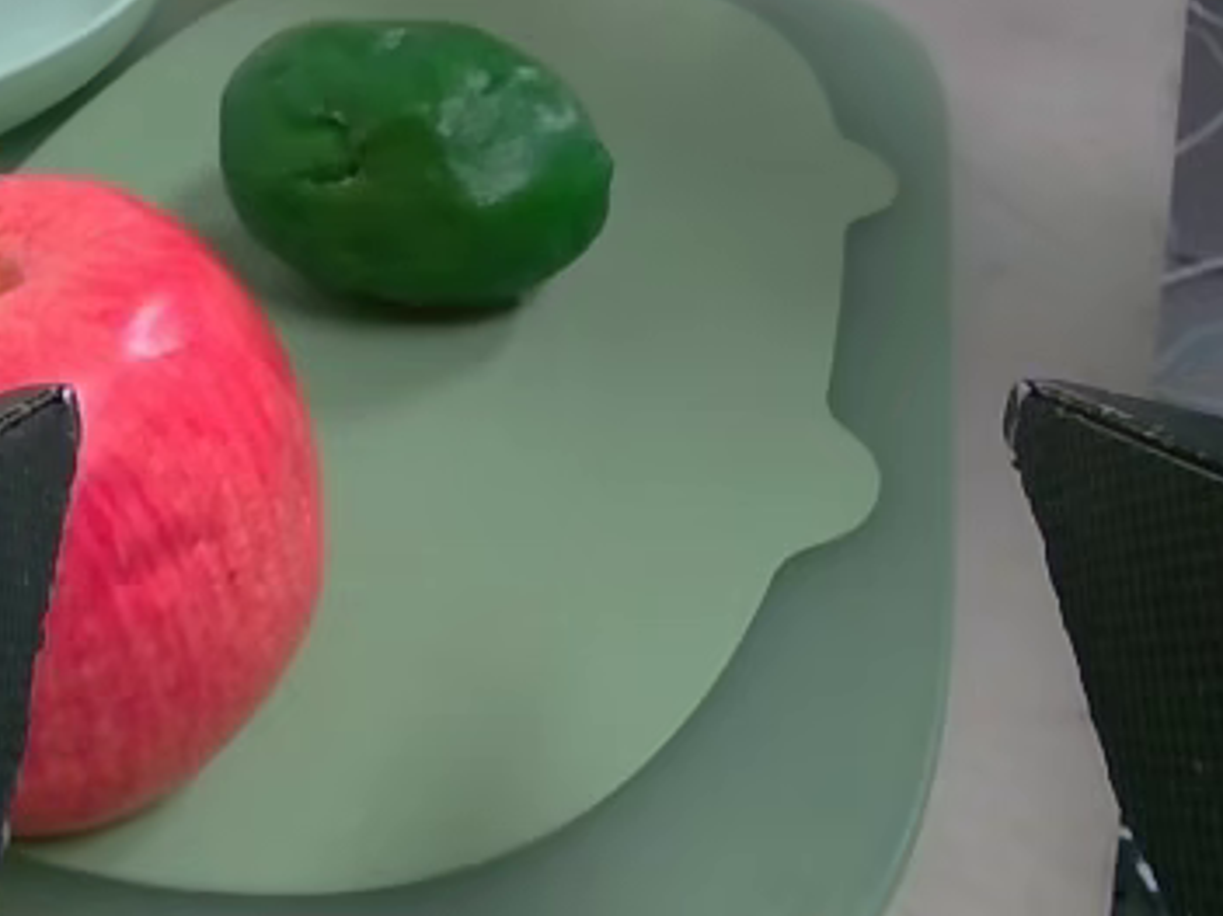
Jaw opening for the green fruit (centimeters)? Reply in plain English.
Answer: 7.0 centimeters
